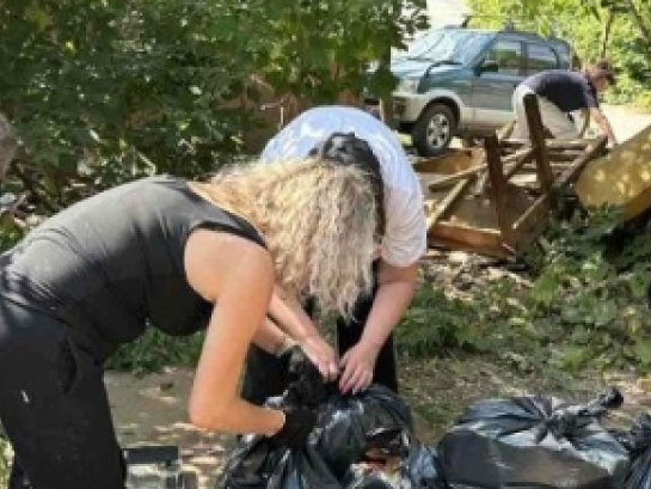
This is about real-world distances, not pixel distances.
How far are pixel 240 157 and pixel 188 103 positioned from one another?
0.37 metres

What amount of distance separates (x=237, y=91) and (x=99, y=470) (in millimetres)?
2777

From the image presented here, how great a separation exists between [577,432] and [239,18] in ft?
7.49

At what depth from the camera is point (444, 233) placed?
20.3ft

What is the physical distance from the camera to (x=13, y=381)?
2064 mm

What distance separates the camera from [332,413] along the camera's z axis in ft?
9.28

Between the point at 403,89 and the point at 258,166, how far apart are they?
359 inches

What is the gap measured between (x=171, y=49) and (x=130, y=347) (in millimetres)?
1321

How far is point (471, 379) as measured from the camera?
4543 mm

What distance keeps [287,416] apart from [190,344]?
87.3 inches

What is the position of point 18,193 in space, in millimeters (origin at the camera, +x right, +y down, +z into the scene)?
(-1547, -256, 5224)

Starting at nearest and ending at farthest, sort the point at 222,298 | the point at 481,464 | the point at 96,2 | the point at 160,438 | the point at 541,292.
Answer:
1. the point at 222,298
2. the point at 481,464
3. the point at 160,438
4. the point at 96,2
5. the point at 541,292

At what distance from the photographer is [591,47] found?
1647cm

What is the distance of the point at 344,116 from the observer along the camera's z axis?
2.88 m

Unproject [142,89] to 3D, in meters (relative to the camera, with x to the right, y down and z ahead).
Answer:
(-0.81, -0.69, 4.61)

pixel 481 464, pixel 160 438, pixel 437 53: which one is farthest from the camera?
pixel 437 53

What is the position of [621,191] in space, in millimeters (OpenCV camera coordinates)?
(1709, -301, 5937)

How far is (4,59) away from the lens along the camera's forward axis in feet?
14.4

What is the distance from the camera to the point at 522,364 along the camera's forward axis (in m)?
4.73

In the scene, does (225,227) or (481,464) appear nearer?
(225,227)

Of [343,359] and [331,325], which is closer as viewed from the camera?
[343,359]

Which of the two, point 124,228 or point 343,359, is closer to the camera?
point 124,228

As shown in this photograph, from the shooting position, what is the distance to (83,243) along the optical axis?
2073 mm
